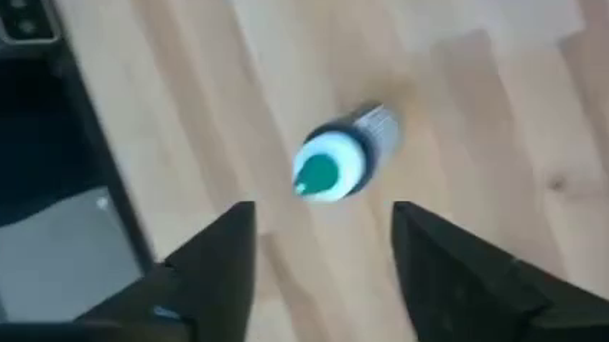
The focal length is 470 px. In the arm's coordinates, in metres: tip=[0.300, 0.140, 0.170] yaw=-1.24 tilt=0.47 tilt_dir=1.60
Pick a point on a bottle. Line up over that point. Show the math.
Bottle: pixel (351, 147)
Going straight down, the gripper lands at: (446, 119)
Offset right in the picture ≈ -0.026 m
Offset up in the picture ≈ -0.001 m
Picture right, in the arm's axes = (cos(yaw), sin(yaw)) = (cos(-1.24), sin(-1.24)) = (0.325, -0.946)
Picture up, in the arm's axes = (-sin(yaw), cos(yaw)) = (0.946, 0.325)
Move = offset right × picture right + offset up × picture up = -0.026 × (0.325, -0.946) + (-0.001) × (0.946, 0.325) = (-0.009, 0.024) m
New position = tip + move = (0.300, 0.140) + (-0.009, 0.024) = (0.291, 0.164) m
Distance to move = √((-0.009)² + 0.024²) = 0.026 m
Lined up before the move (within 0.02 m)? 0.026 ≥ 0.02, so no
